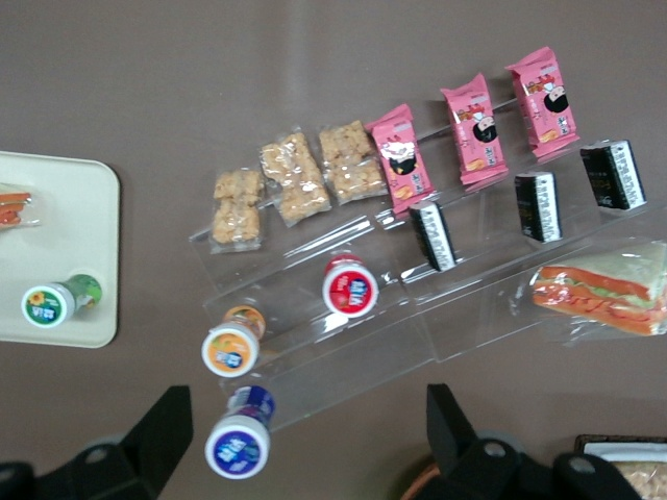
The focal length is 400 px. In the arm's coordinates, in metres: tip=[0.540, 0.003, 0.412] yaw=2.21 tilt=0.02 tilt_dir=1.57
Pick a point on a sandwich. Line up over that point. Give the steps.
Sandwich: pixel (615, 289)
Where the gripper would land: (327, 247)
Offset right in the image ≈ 0.255 m
Offset up in the image ≈ -0.012 m
Image right, in the arm's axes = (cos(yaw), sin(yaw)) = (cos(2.21), sin(2.21)) = (-0.597, 0.803)
Image up, in the arm's axes = (-sin(yaw), cos(yaw)) = (-0.803, -0.597)
Move = offset right × image right + offset up × image up = 0.255 × (-0.597, 0.803) + (-0.012) × (-0.803, -0.597) = (-0.143, 0.212) m
Target = tip + move = (0.540, 0.003) + (-0.143, 0.212) = (0.397, 0.215) m
Distance to move = √((-0.143)² + 0.212²) = 0.256 m
Already lined up (within 0.02 m)? 0.256 ≥ 0.02, so no
